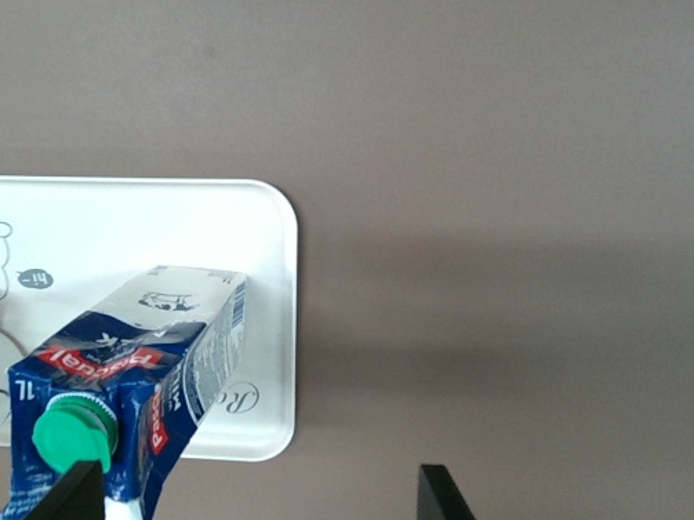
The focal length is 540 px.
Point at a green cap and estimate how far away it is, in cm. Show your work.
Pixel: (75, 429)
Edges: (33, 434), (116, 434)
Size in the image = 116 − 33 = 83 px
Actual size ≈ 3.3 cm
Distance = focal length × actual size / size in the image = 540 × 3.3 / 83 = 21.5 cm
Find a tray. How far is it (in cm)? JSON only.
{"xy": [51, 243], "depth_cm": 40.1}
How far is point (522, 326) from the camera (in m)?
0.392
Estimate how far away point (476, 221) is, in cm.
37.6
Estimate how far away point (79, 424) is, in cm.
20.7
